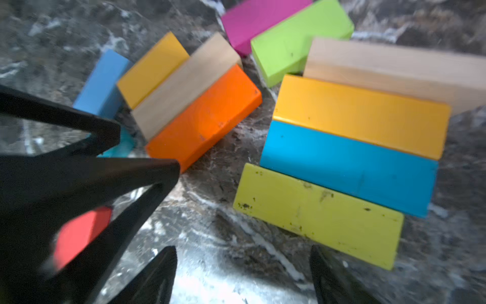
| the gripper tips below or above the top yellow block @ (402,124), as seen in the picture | below |
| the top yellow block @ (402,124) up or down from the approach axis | up |
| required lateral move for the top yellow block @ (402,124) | right |
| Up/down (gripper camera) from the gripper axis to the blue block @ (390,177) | up |
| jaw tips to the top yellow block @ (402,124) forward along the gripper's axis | 2.9 centimeters |
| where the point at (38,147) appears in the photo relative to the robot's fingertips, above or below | above |
